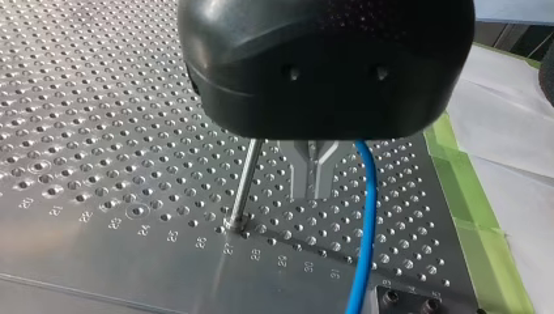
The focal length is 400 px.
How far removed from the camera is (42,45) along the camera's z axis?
412mm

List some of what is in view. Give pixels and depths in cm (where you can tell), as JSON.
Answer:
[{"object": "plain post", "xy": [244, 182], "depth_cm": 27.1}, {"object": "blue cable", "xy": [369, 216]}]

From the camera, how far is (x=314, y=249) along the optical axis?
0.303 meters

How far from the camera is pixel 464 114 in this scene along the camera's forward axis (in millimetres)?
553

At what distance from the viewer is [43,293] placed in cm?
22.9

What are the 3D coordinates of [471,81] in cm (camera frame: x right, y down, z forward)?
(31.4, -14.5, 66.0)

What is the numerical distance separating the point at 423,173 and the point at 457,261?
10.9cm

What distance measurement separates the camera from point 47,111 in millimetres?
341

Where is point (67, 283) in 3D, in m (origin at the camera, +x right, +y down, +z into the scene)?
(-0.127, 0.067, 0.237)

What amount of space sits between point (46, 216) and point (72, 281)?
0.183 feet

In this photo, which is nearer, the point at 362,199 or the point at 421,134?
the point at 362,199

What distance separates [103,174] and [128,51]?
0.649ft

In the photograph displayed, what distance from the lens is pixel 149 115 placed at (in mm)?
372

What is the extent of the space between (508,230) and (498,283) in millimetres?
76

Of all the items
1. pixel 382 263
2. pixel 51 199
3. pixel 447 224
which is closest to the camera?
pixel 51 199

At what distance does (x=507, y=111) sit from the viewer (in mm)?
624

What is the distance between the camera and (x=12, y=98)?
342 mm

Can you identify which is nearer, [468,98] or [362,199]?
[362,199]
